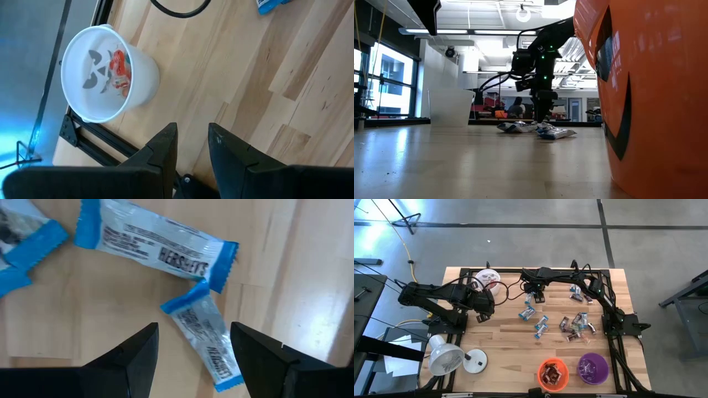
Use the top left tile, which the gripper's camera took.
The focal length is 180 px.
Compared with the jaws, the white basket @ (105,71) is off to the left.
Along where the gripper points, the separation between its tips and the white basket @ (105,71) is 27.0 cm.
